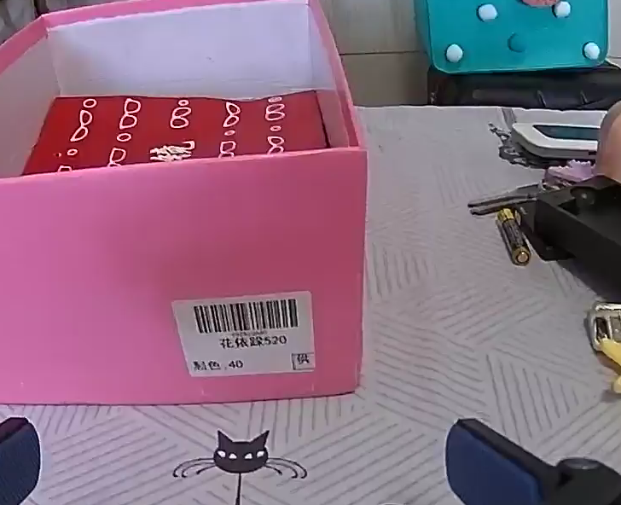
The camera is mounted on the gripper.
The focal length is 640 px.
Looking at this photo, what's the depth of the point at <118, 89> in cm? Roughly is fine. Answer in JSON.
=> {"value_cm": 41}
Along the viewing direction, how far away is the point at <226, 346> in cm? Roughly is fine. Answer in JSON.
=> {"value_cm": 24}
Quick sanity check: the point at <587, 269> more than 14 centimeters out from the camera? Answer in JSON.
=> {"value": true}
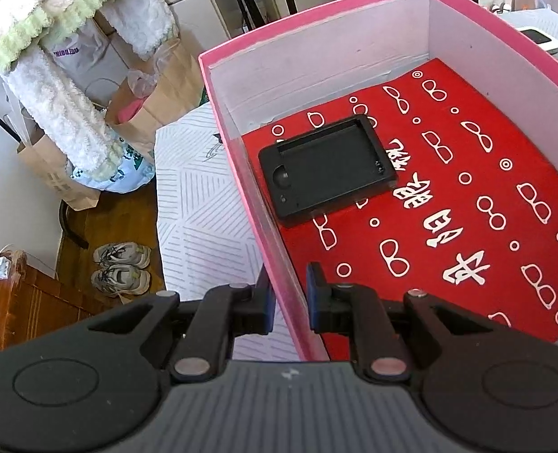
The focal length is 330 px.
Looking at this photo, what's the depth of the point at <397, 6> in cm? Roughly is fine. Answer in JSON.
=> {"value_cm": 22}
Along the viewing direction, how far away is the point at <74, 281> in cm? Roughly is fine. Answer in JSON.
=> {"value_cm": 112}
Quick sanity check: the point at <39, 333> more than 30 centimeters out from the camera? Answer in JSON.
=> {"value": true}
